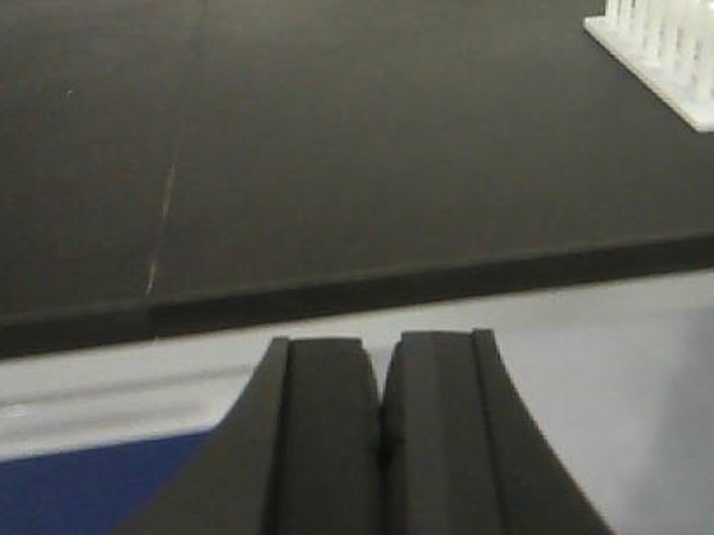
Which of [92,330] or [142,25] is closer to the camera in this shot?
[92,330]

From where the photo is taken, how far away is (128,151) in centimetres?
59.3

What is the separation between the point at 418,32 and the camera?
2.488ft

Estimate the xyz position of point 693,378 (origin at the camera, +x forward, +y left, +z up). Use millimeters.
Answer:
(1037, -398, -129)

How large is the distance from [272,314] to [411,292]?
73mm

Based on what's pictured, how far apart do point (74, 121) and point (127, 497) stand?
27.7cm

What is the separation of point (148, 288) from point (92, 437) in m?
0.11

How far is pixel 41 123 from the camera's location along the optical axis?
0.65m

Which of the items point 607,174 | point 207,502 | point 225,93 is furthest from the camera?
point 225,93

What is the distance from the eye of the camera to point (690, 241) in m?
0.46

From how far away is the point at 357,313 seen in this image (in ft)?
1.50

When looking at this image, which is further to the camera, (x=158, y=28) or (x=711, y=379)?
(x=711, y=379)

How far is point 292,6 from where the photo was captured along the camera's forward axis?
2.800 ft

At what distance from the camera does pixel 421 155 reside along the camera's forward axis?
55.8 cm

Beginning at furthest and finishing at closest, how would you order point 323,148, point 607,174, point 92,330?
point 323,148 > point 607,174 > point 92,330

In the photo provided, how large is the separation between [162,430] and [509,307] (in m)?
0.21

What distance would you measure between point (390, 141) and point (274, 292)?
175 mm

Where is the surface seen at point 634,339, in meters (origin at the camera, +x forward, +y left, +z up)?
(1.007, -0.319, -0.082)

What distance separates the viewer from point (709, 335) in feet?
3.31

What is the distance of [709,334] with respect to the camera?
39.72 inches

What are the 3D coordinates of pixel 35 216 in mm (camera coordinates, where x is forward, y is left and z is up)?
(529, 193, 31)

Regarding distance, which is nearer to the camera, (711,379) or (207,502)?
(207,502)

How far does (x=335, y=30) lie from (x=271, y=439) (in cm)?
72.5
